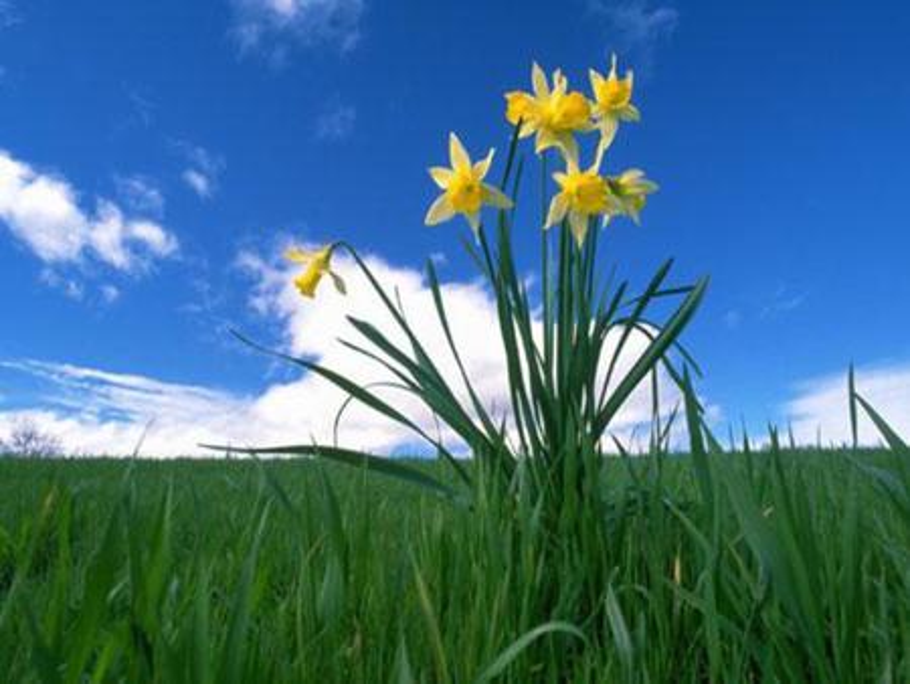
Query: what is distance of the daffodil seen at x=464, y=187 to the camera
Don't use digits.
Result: Ninety-three centimetres
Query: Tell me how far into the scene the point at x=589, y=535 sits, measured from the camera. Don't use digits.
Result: Eighty-six centimetres
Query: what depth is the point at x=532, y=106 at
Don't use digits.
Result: Ninety-two centimetres
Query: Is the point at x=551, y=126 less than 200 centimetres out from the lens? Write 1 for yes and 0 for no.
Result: 1
